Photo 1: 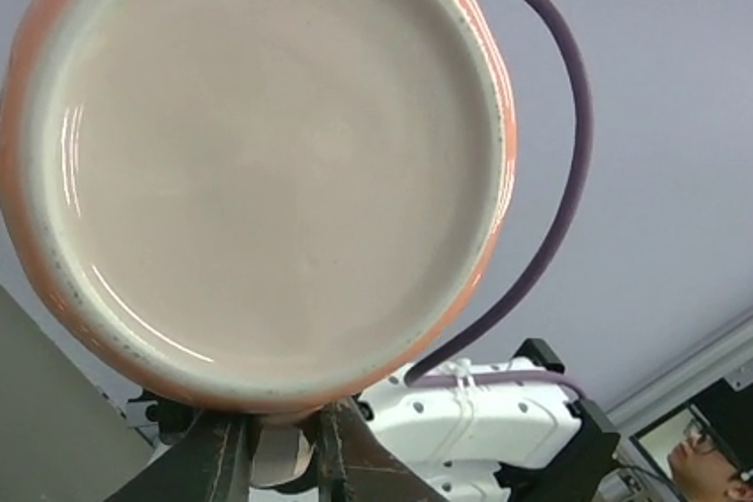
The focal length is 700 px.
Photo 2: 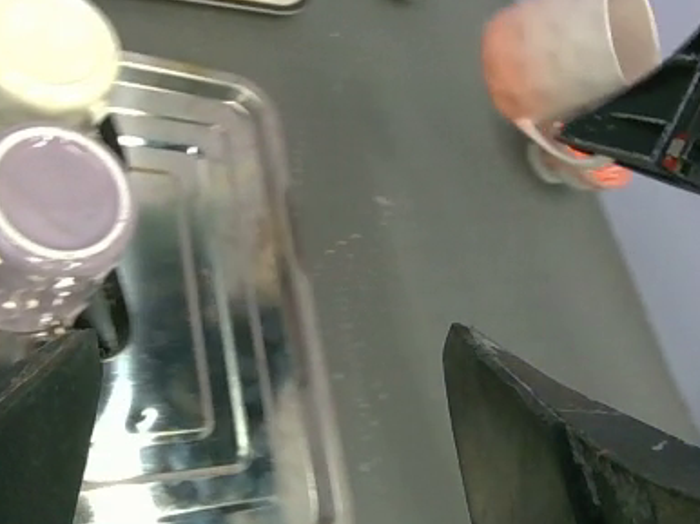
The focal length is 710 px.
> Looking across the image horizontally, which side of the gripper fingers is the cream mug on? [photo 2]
right
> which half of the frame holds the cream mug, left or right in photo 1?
left
